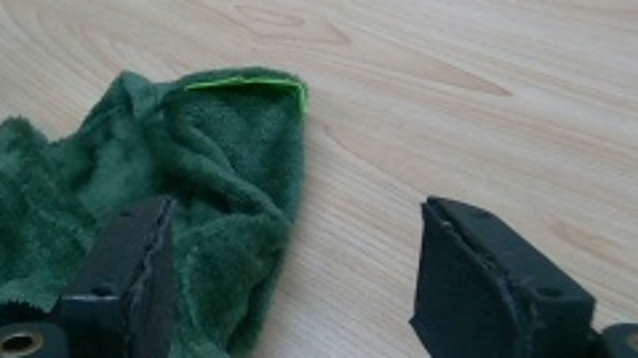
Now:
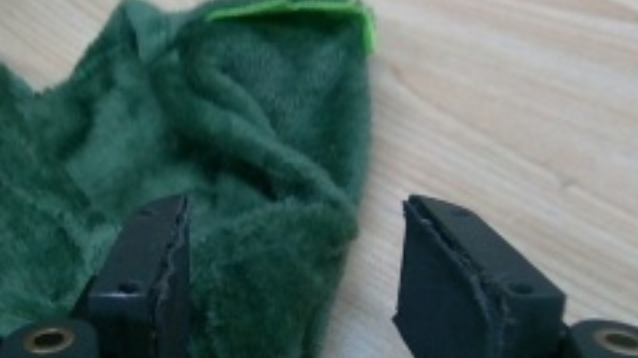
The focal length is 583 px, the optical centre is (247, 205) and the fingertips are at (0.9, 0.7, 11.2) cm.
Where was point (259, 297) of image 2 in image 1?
[219, 272]
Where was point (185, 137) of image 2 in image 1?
[168, 174]
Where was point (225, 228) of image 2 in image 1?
[196, 231]
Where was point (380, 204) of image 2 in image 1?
[311, 223]
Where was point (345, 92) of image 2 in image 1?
[285, 142]
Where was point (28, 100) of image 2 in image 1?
[47, 147]
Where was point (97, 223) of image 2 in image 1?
[99, 234]
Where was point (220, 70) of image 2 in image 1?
[194, 126]
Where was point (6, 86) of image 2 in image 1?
[29, 136]
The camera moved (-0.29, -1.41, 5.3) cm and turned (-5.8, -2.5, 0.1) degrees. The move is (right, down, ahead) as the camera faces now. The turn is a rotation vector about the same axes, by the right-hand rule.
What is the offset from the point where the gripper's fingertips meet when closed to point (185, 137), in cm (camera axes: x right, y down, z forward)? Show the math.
Same point in image 1: (168, 174)
Lens distortion: small
With the camera's turn undone = (168, 174) rotated by (5.8, 2.5, -0.1) degrees = (193, 115)
Shift in y = 115 - 137 = -22 px
Pixels from centre = 115 - 205 = -90 px
Depth = (focal length * move down - pixels from centre * move ahead) / shift = (583 * (-1.41) - (-90) * 5.3) / (-22) = (-822.03 - (-477)) / (-22) = -345.03 / (-22) = 15.7 cm
Right of the camera = (x - centre x) * depth / focal length = (185 - 247) * 15.7 / 583 = -1.7 cm
Down from the camera = (y - centre y) * depth / focal length = (137 - 205) * 15.7 / 583 = -1.8 cm
Offset = (right, down, depth) - fingertips = (-1.7, -1.8, 15.7) - (0.9, 0.7, 11.2) = (-2.6, -2.5, 4.5) cm
If I closed now, would that point be between the fingertips? no
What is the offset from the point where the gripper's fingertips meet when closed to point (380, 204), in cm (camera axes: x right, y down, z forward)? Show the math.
Same point in image 1: (311, 223)
Lens distortion: small
With the camera's turn undone = (311, 223) rotated by (5.8, 2.5, -0.1) degrees = (337, 164)
Shift in x = 337 - 380 = -43 px
Pixels from centre = 337 - 247 = 90 px
Depth = (focal length * move right - pixels from centre * move ahead) / shift = (583 * (-0.29) - 90 * 5.3) / (-43) = (-169.07 - 477) / (-43) = -646.07 / (-43) = 15.0 cm
Right of the camera = (x - centre x) * depth / focal length = (380 - 247) * 15.0 / 583 = 3.4 cm
Down from the camera = (y - centre y) * depth / focal length = (204 - 205) * 15.0 / 583 = 0.0 cm
Offset = (right, down, depth) - fingertips = (3.4, 0.0, 15.0) - (0.9, 0.7, 11.2) = (2.5, -0.7, 3.8) cm
If I closed now, would that point be between the fingertips? no
